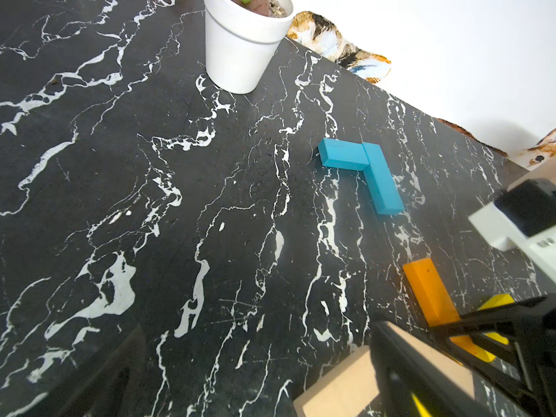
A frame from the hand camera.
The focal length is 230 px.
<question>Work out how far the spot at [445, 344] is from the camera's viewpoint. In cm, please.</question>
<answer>22.4 cm</answer>
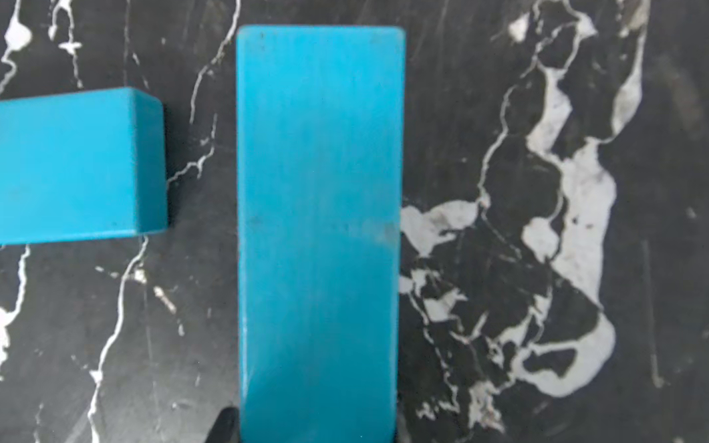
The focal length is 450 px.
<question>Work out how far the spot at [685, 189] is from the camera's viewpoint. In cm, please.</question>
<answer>9.8 cm</answer>
